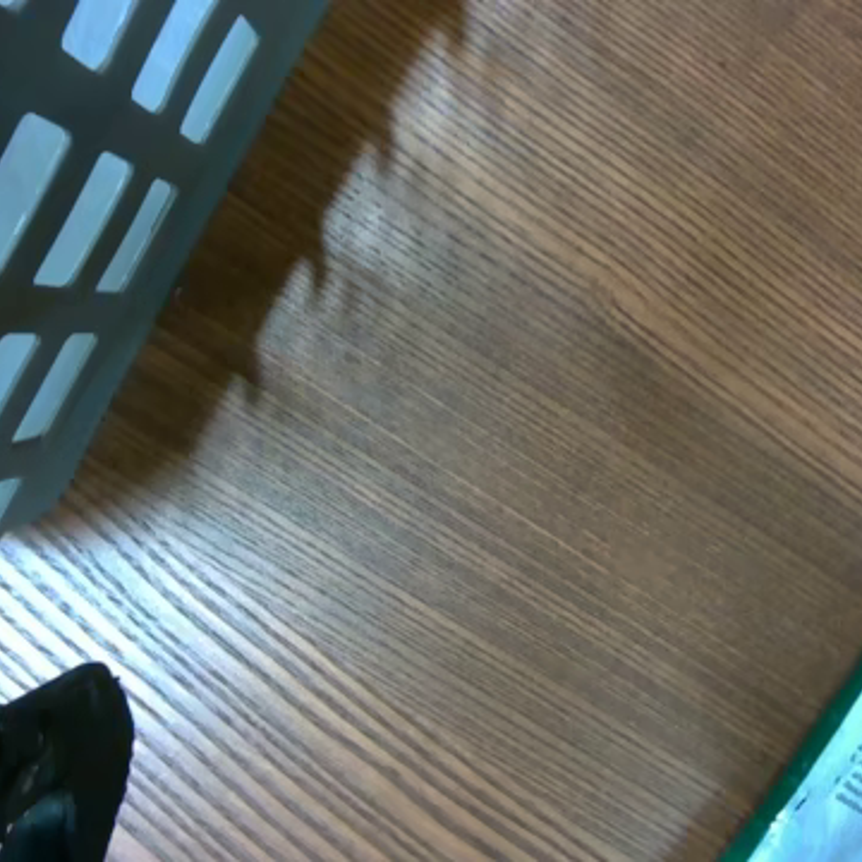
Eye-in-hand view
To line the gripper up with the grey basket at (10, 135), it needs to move eight centimetres to the left.
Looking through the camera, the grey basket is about twelve centimetres away.
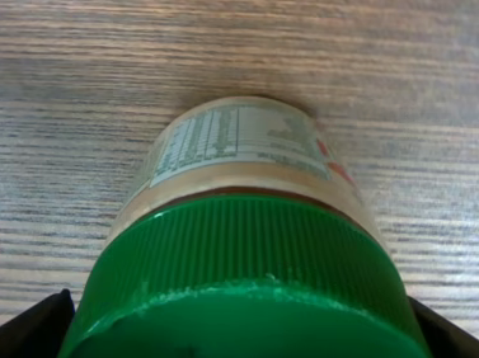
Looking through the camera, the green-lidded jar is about six centimetres away.
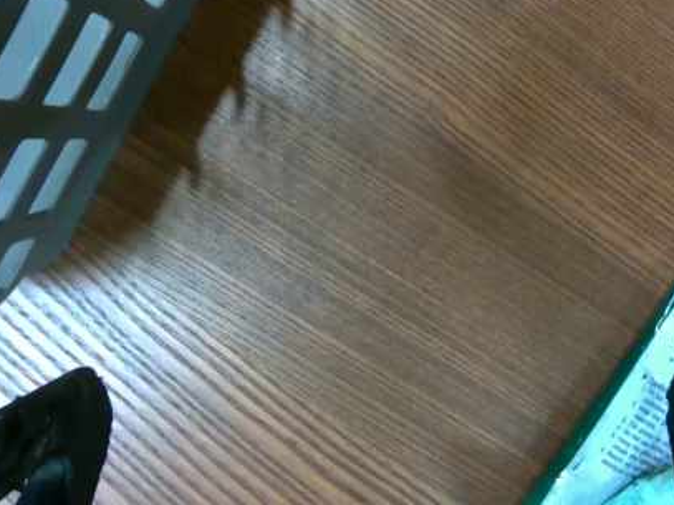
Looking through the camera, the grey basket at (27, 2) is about twelve centimetres away.
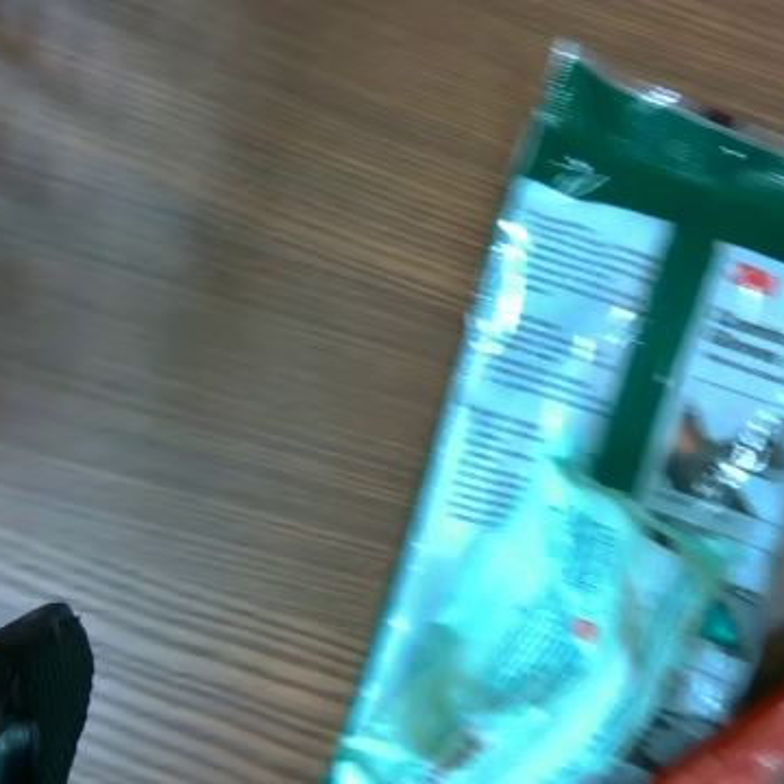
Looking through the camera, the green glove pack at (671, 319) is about twenty-three centimetres away.
